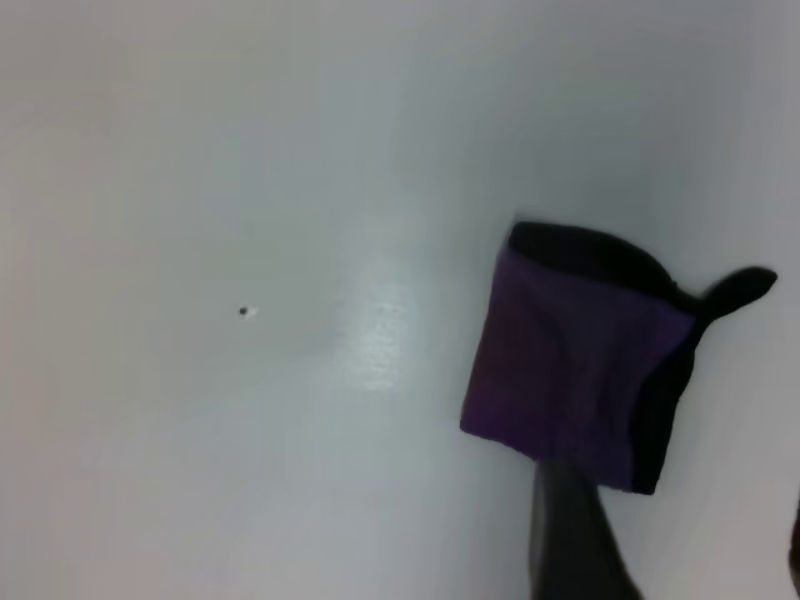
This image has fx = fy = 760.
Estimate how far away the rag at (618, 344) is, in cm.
39.0
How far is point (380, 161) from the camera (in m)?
0.379
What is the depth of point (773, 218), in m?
0.375
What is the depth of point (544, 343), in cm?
38.3
